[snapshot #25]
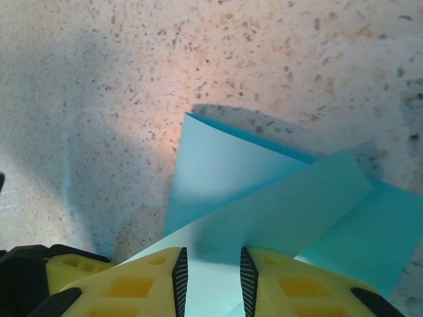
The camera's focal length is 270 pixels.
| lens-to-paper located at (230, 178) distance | 0.111 meters |
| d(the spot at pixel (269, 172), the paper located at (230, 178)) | 0.018 meters |
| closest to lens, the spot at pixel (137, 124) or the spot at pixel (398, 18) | The spot at pixel (398, 18) |
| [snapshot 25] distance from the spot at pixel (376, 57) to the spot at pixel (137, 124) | 0.116 meters |
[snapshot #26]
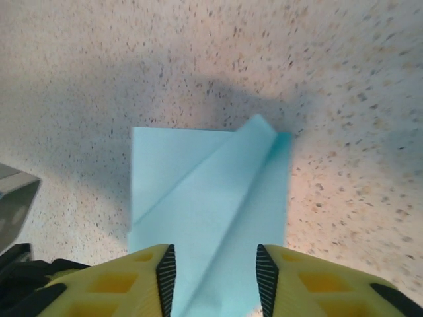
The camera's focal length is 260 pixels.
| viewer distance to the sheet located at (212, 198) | 0.189 meters |
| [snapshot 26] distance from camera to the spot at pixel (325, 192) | 0.144 meters |
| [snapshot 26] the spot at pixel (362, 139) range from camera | 0.133 meters |
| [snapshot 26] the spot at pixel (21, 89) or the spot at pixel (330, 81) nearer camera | The spot at pixel (330, 81) |
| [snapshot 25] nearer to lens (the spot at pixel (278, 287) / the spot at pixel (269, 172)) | The spot at pixel (278, 287) |
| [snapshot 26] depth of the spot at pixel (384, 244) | 0.128 meters |
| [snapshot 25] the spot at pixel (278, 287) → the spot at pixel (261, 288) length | 0.004 meters |
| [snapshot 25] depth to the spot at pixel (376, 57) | 0.076 meters |
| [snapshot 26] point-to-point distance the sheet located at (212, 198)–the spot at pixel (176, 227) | 0.045 meters |
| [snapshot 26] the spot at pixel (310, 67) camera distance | 0.147 meters |
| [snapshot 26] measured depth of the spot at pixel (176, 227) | 0.210 meters |
